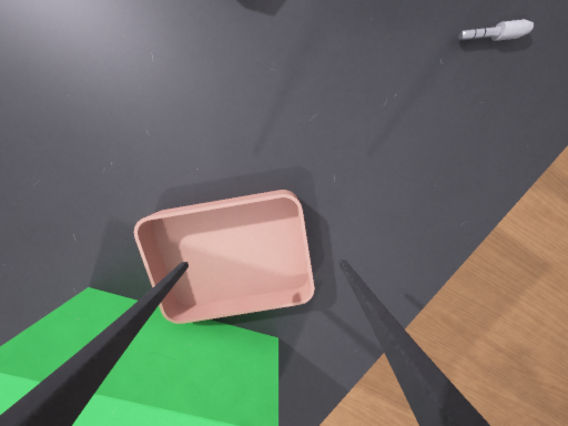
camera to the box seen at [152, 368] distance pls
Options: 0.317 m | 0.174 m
0.174 m

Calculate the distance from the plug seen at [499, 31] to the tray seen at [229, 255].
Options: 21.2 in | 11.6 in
11.6 in

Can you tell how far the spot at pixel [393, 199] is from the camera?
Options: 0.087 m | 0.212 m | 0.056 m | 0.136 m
0.212 m

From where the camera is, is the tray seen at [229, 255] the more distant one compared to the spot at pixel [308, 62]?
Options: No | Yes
Yes

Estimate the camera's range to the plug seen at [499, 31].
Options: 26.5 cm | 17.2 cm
17.2 cm

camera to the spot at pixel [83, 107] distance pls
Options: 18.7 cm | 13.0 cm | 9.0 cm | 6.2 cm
18.7 cm

